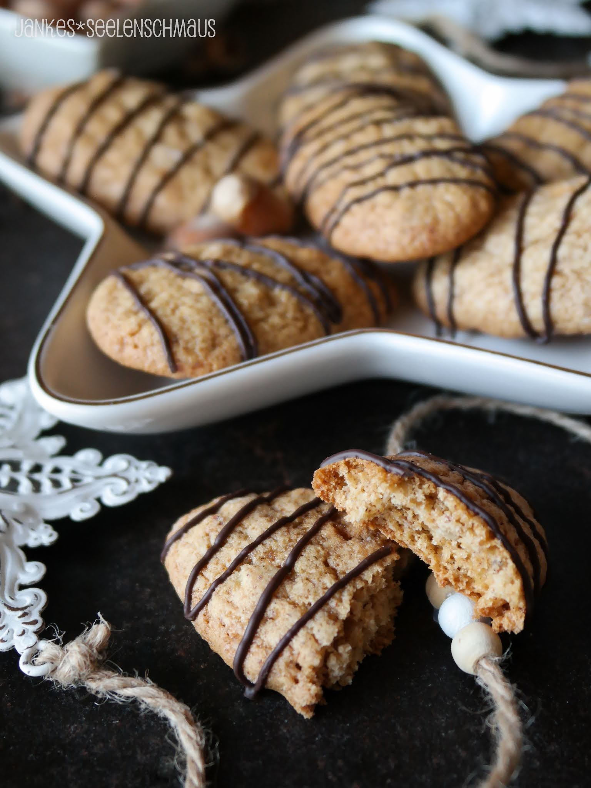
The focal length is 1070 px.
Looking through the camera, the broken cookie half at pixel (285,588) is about twenty-one centimetres away.
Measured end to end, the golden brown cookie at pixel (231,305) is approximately seven centimetres.
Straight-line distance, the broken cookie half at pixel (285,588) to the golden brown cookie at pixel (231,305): seven centimetres.
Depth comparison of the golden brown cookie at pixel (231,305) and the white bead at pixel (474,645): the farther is the golden brown cookie.
